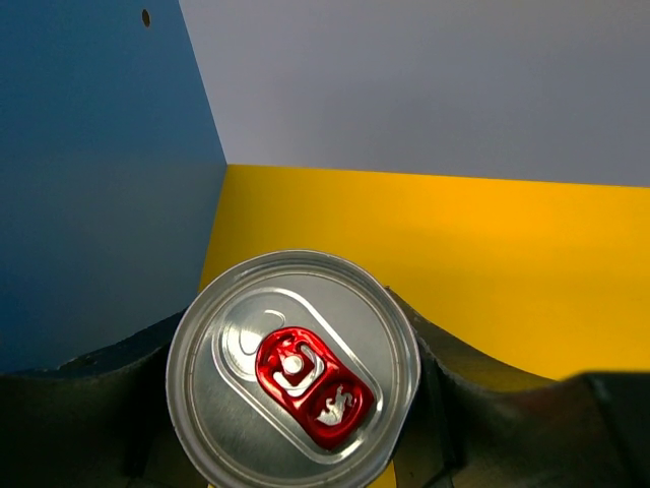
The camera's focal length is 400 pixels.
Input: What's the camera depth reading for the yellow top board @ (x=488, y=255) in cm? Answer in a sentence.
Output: Relative to the camera, the yellow top board @ (x=488, y=255) sits at a depth of 24.0 cm.
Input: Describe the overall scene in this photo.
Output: A dark gripper holds a drink can with a silver lid and a red pull tab, seen from above. Behind it are flat panels: a blue one on the left, a pale grey one at the top and a bright yellow one in the middle and right. The blue panel has a small hole near the top.
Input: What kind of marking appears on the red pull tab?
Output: A silver animal-shaped cutout
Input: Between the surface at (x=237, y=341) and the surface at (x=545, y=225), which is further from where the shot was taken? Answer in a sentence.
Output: In terms of distance to the camera, between the surface at (x=545, y=225) and the surface at (x=237, y=341) the larger belongs to the surface at (x=545, y=225).
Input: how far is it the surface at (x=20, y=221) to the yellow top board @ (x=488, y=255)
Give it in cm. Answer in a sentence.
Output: The 3D distance between the surface at (x=20, y=221) and the yellow top board @ (x=488, y=255) comes to 22.6 cm.
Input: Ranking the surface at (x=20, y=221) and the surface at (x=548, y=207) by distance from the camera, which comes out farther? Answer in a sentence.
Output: Out of the surface at (x=20, y=221) and the surface at (x=548, y=207), the one further from the camera is the surface at (x=548, y=207).
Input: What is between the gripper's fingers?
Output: A silver-topped drink can
